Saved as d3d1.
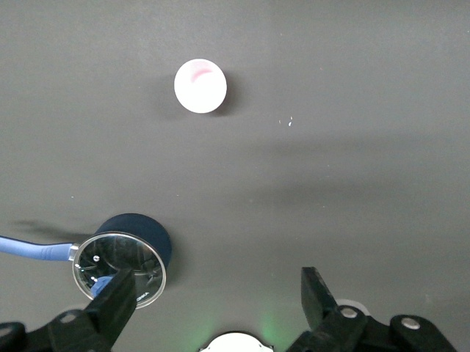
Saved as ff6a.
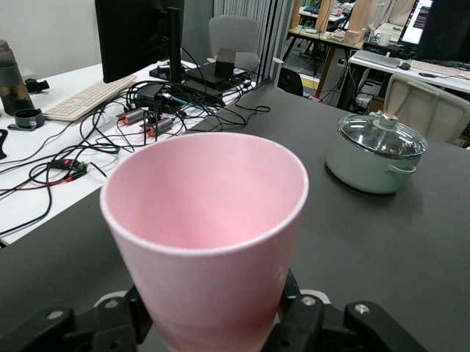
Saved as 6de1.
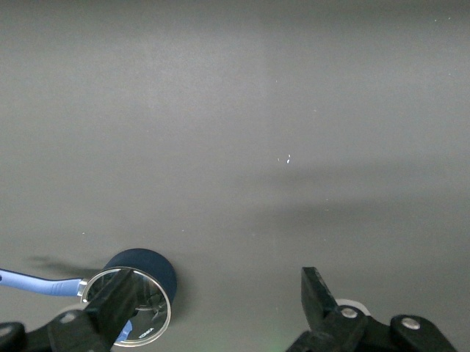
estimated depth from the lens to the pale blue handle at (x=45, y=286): 55 cm.
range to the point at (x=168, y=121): 53 cm.
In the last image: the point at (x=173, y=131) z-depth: 53 cm.
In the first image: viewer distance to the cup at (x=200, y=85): 46 cm.
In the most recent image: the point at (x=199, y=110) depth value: 52 cm.
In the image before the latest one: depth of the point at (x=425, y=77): 185 cm.
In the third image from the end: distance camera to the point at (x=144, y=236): 53 cm.
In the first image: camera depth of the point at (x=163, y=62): 48 cm.
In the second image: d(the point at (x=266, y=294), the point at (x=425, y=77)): 225 cm.
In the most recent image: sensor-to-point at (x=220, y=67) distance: 50 cm.
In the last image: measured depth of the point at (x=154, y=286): 54 cm.
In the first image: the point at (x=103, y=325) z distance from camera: 12 cm.
